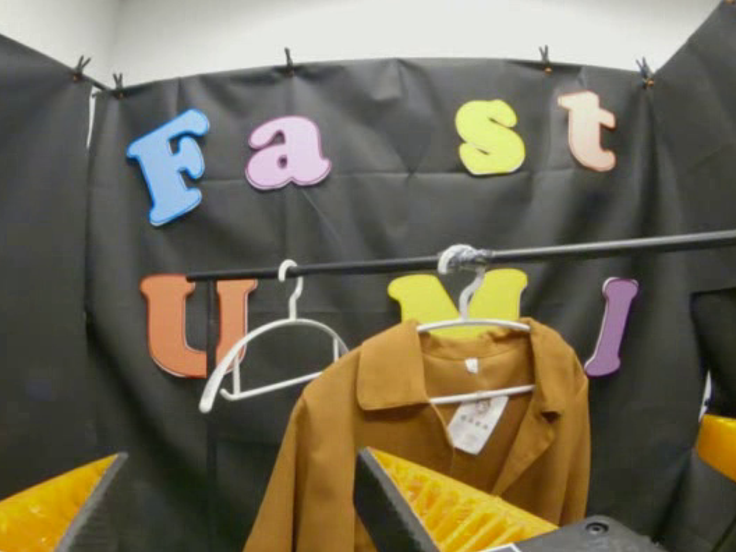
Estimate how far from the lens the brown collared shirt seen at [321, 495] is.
15.5 inches

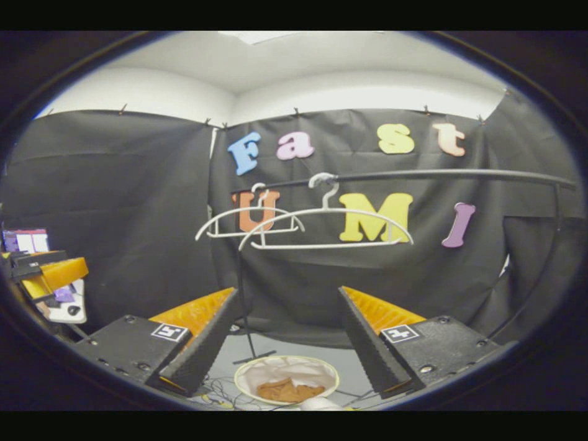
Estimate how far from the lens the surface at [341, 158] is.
35.0 inches

